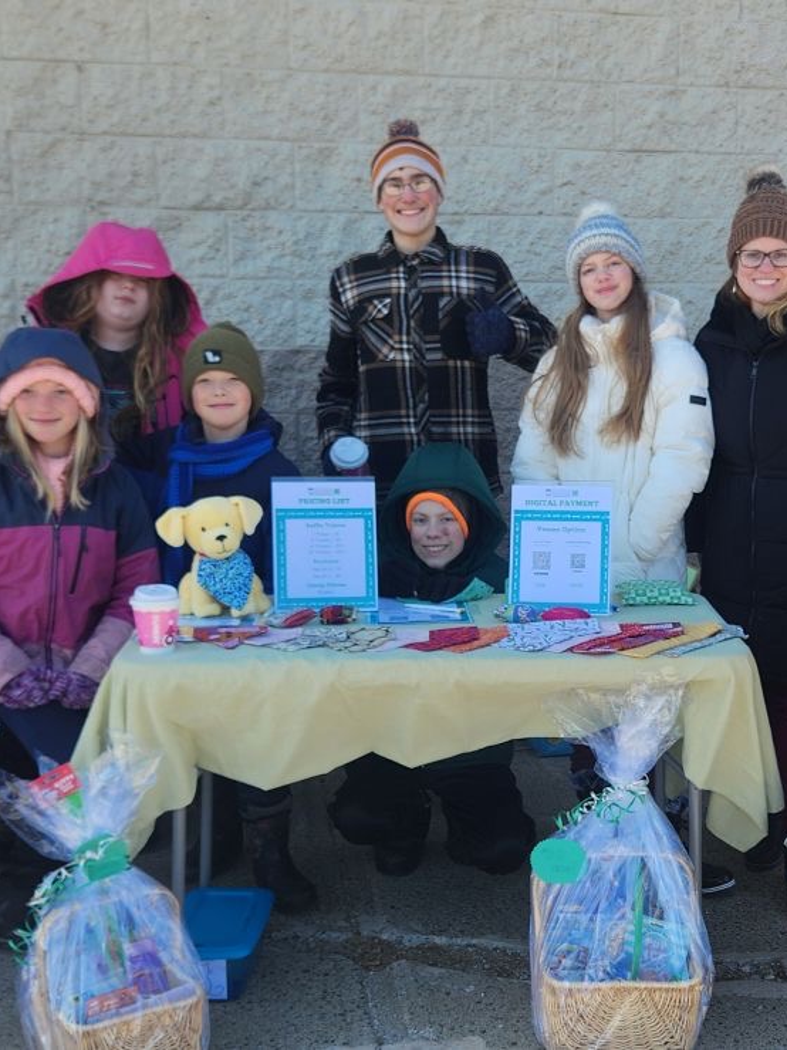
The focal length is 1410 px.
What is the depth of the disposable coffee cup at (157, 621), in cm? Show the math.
Opposite edges: (155, 582), (155, 652)
Actual span ≈ 15.3 cm
Apparent span = 652 - 582 = 70 px
Distance = focal length * actual span / apparent span = 1410 * 15.3 / 70 = 308.2 cm
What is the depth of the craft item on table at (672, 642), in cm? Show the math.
Opposite edges: (630, 658), (719, 623)
Actual span ≈ 22.1 cm
Apparent span = sqrt((719 - 630)^2 + (658 - 623)^2) = 96 px
Distance = focal length * actual span / apparent span = 1410 * 22.1 / 96 = 324.6 cm
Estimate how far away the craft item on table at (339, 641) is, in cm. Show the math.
Opposite edges: (273, 643), (393, 641)
Actual span ≈ 27.4 cm
Apparent span = sqrt((393 - 273)^2 + (643 - 641)^2) = 120 px
Distance = focal length * actual span / apparent span = 1410 * 27.4 / 120 = 321.9 cm
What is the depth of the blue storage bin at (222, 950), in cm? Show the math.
Opposite edges: (227, 887), (227, 1000)
Actual span ≈ 26.4 cm
Apparent span = 1000 - 887 = 113 px
Distance = focal length * actual span / apparent span = 1410 * 26.4 / 113 = 329.4 cm
